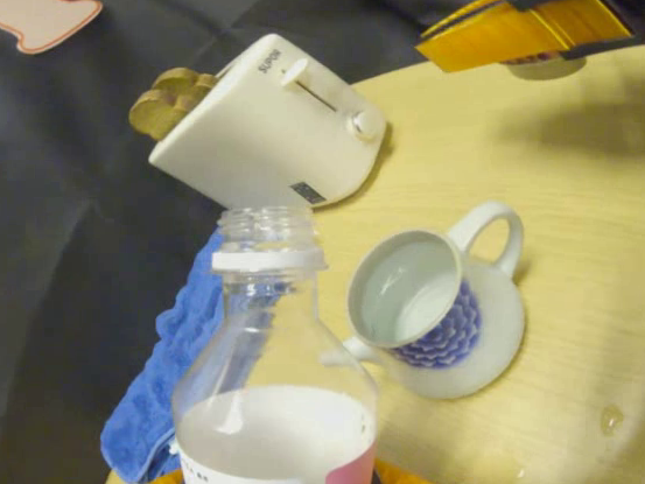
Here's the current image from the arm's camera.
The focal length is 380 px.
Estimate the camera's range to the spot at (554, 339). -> The spot at (554, 339) sits about 17.4 centimetres away.
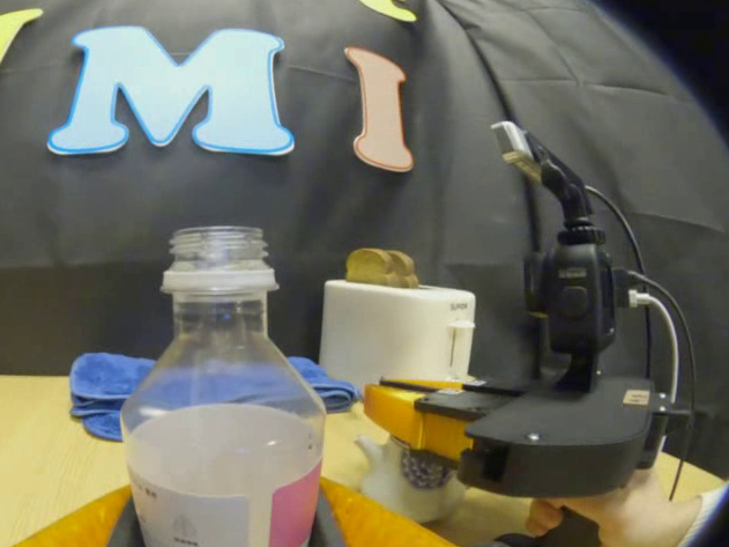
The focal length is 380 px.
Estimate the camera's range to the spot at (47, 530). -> The spot at (47, 530) sits about 5.1 centimetres away.
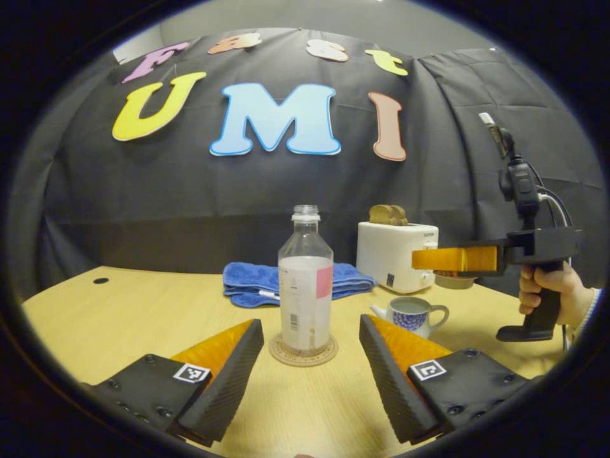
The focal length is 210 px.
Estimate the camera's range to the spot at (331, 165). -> The spot at (331, 165) sits about 54.7 centimetres away.
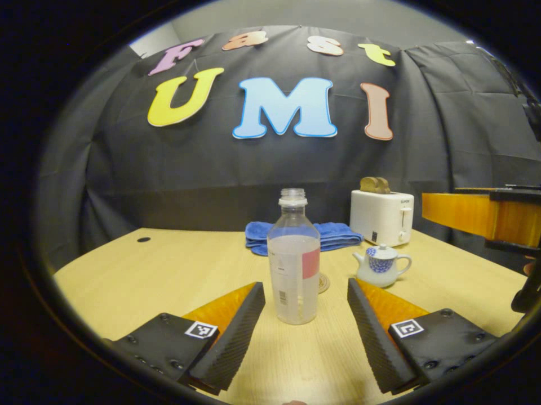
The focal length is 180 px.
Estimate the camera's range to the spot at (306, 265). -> The spot at (306, 265) sits about 18.3 centimetres away.
